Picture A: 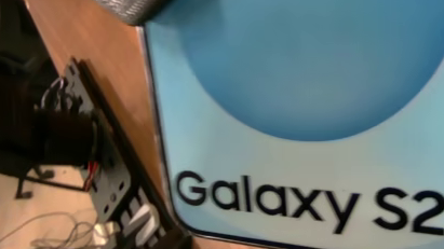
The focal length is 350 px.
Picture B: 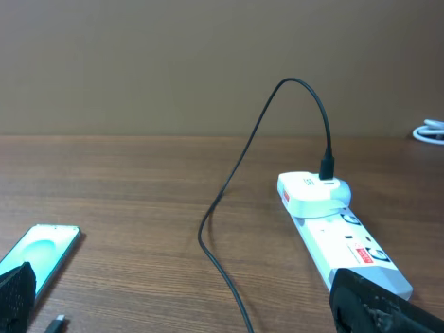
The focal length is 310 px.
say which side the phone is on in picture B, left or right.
left
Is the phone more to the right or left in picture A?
right
